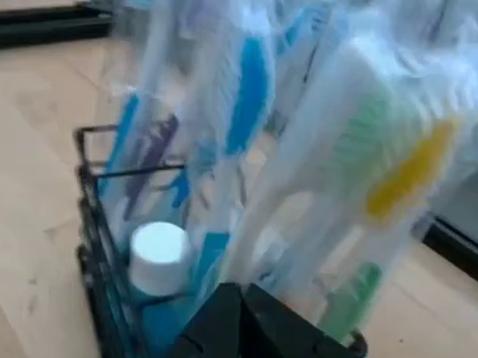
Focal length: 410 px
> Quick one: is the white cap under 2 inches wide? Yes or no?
yes
